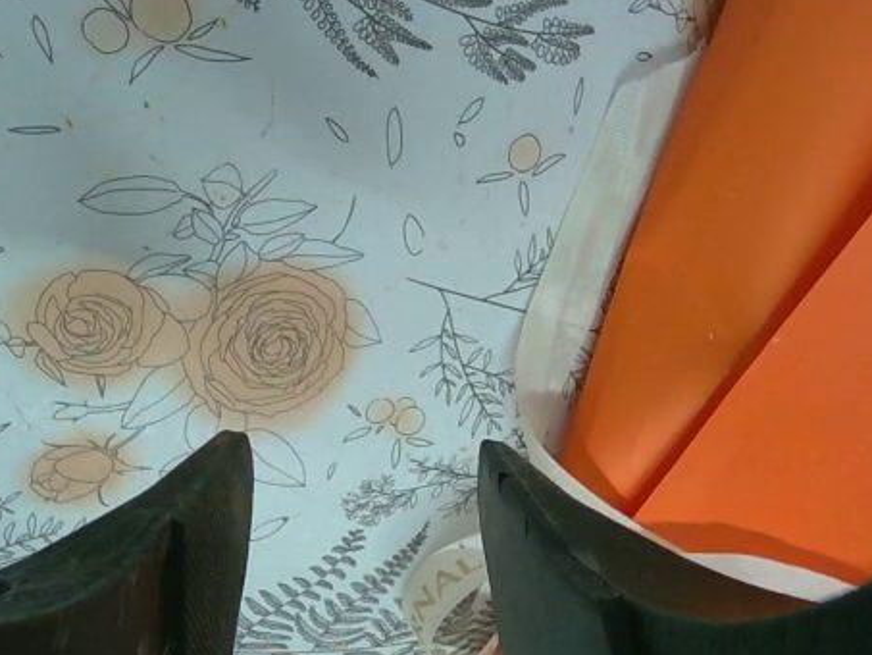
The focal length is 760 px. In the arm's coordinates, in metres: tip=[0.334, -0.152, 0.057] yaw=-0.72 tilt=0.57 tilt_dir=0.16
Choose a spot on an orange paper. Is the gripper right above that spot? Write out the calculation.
Orange paper: pixel (840, 60)
Spot straight below the gripper: (294, 357)
Gap right in the picture ≈ 0.118 m
Gap up in the picture ≈ 0.069 m
Picture right, in the arm's axes = (cos(yaw), sin(yaw)) = (cos(-0.72), sin(-0.72)) = (0.752, -0.659)
Picture up, in the arm's axes = (-sin(yaw), cos(yaw)) = (0.659, 0.752)
Move = gap right · picture right + gap up · picture up = 0.118 · (0.752, -0.659) + 0.069 · (0.659, 0.752) = (0.134, -0.026) m
New position = tip + move = (0.334, -0.152) + (0.134, -0.026) = (0.468, -0.178) m
Distance to move = √(0.134² + (-0.026)²) = 0.136 m
Lined up (within 0.02 m)? 0.136 ≥ 0.02, so no
